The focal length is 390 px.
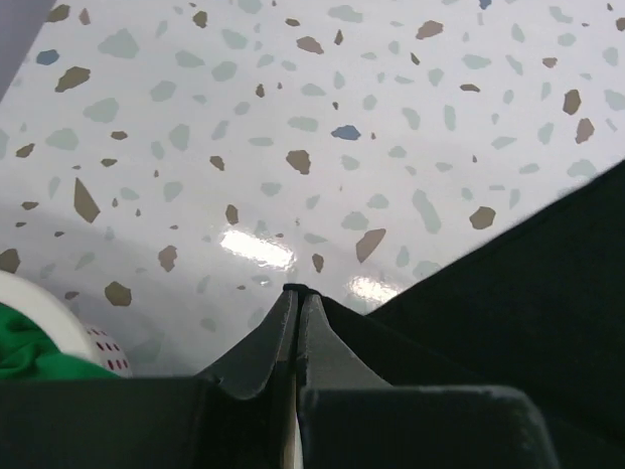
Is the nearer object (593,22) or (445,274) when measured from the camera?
(445,274)

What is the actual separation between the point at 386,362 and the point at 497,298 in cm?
8.5

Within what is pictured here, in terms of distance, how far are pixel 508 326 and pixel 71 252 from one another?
29.0 cm

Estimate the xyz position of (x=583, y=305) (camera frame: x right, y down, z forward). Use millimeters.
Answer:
(180, 47, 253)

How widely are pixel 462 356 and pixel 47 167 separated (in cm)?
30.4

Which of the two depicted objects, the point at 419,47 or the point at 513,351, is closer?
the point at 513,351

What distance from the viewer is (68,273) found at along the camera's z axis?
10.10 inches

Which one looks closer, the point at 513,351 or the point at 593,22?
the point at 513,351

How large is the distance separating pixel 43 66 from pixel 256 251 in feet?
0.666

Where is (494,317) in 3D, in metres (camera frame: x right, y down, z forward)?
(0.119, 0.054, 0.252)

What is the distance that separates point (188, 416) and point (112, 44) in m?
0.323

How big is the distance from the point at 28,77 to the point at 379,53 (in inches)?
9.85

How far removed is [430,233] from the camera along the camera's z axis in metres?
0.260

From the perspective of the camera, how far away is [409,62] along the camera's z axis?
0.282m

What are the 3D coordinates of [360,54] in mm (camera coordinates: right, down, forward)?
(35, -130, 283)

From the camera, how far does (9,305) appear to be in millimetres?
168

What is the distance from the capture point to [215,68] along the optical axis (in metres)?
0.281

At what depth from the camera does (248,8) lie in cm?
28.9

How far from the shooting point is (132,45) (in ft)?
0.933

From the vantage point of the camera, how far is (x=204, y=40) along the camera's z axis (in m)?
0.285

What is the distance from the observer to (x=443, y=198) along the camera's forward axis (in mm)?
264
